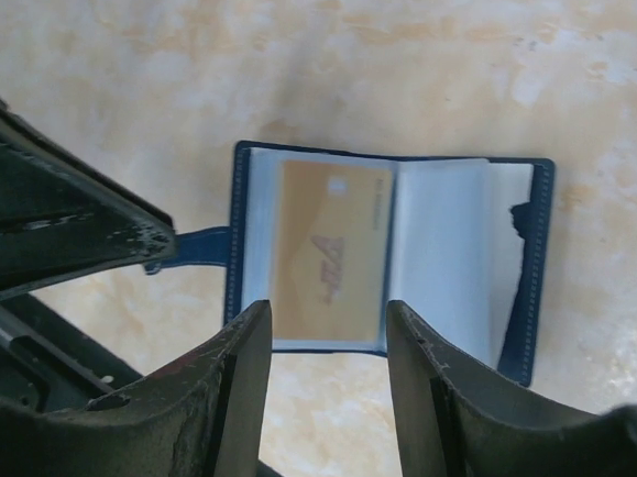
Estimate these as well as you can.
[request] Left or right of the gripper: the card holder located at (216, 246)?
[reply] left
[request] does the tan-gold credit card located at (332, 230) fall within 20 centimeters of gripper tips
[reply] yes
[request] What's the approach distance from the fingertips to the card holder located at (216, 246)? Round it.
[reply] 6 centimeters
